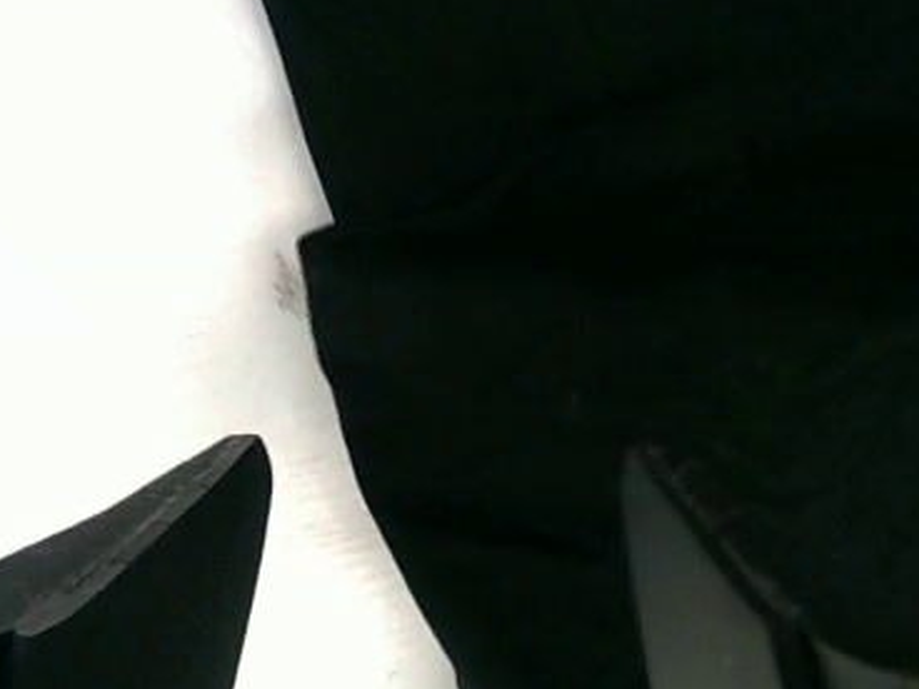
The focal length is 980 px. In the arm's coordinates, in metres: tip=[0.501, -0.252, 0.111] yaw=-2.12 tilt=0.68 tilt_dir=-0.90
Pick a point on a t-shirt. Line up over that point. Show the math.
T-shirt: at (820, 111)
Spot straight below the gripper: (370, 347)
Gap right in the image ≈ 0.104 m
Gap up in the image ≈ 0.052 m
Image right, in the arm's axes = (cos(yaw), sin(yaw)) = (cos(-2.12), sin(-2.12)) = (-0.522, -0.853)
Image up, in the arm's axes = (-sin(yaw), cos(yaw)) = (0.853, -0.522)
Move = gap right × image right + gap up × image up = 0.104 × (-0.522, -0.853) + 0.052 × (0.853, -0.522) = (-0.010, -0.116) m
Target = tip + move = (0.501, -0.252) + (-0.010, -0.116) = (0.491, -0.368) m
Distance to move = √((-0.010)² + (-0.116)²) = 0.116 m
Already lined up (within 0.02 m)? 0.116 ≥ 0.02, so no
